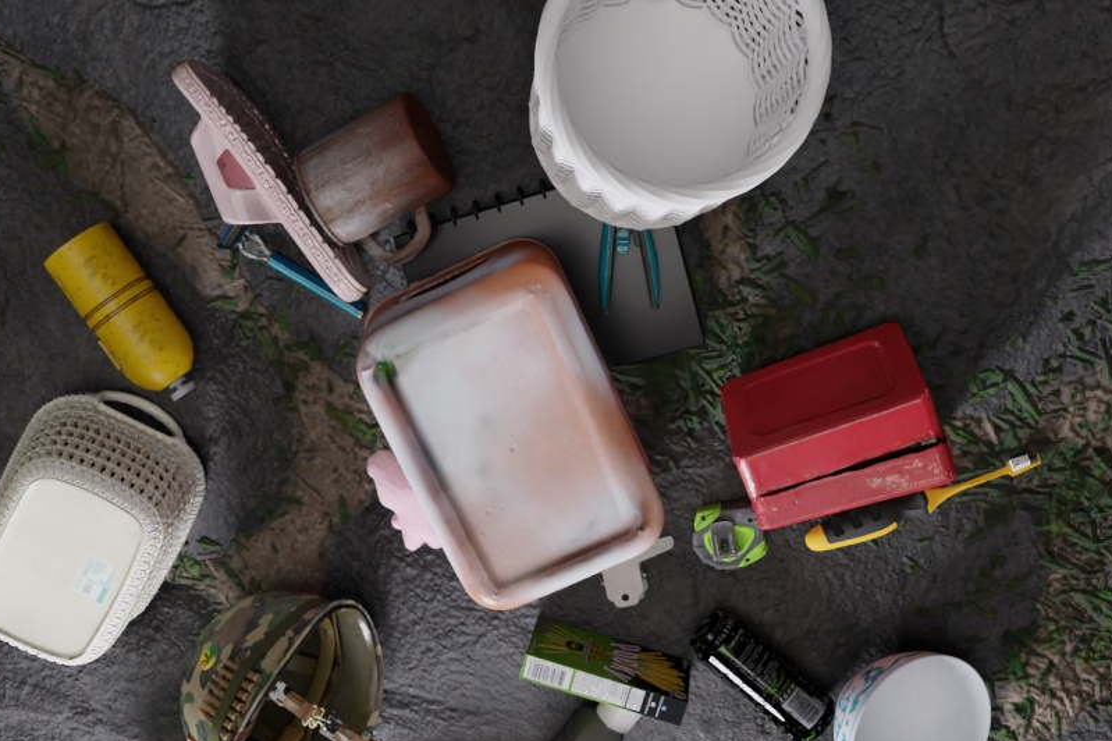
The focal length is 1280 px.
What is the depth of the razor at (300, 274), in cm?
113.3
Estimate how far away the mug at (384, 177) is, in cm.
105.4
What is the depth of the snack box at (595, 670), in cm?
116.4
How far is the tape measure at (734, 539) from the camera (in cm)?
111.7
